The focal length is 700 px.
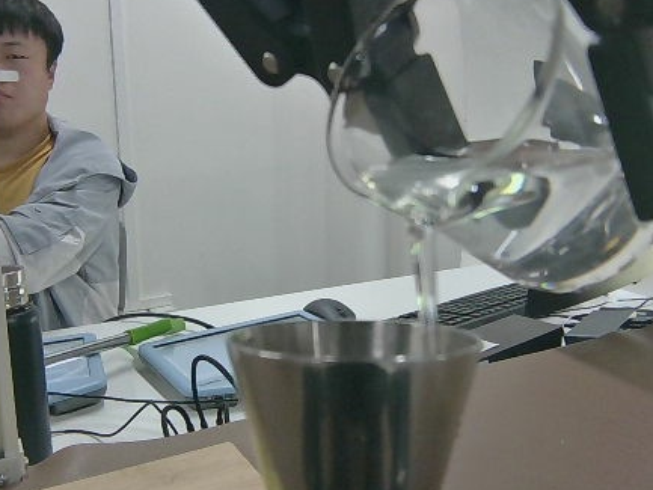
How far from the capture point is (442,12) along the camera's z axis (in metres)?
0.151

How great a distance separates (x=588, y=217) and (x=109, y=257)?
4.243ft

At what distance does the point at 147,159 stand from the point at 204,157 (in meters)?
0.216

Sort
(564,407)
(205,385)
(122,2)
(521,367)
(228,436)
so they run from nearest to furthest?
(228,436) < (564,407) < (521,367) < (205,385) < (122,2)

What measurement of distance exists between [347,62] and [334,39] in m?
0.011

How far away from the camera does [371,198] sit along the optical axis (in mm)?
177

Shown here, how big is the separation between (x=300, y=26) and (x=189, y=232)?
2479 millimetres

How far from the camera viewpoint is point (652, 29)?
126mm

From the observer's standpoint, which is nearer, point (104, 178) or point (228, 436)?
point (228, 436)

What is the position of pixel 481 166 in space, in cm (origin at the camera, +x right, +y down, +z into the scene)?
(3.3, -1.7, 15.3)

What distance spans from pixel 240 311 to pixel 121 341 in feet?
0.964

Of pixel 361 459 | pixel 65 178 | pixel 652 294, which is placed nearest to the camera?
pixel 361 459

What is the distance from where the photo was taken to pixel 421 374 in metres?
0.110

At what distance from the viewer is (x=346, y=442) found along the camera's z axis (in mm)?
113

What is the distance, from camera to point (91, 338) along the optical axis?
3.580 ft

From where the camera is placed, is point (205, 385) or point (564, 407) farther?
point (205, 385)

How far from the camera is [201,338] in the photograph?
3.612 feet

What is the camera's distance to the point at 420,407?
0.369 feet

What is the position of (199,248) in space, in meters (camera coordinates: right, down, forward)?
(-0.480, 0.011, 2.635)

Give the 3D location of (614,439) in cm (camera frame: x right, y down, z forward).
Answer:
(24.6, 16.7, 61.5)

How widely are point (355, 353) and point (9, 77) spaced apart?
115.6 centimetres

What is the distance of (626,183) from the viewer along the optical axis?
15.4 cm

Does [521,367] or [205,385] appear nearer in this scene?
[521,367]
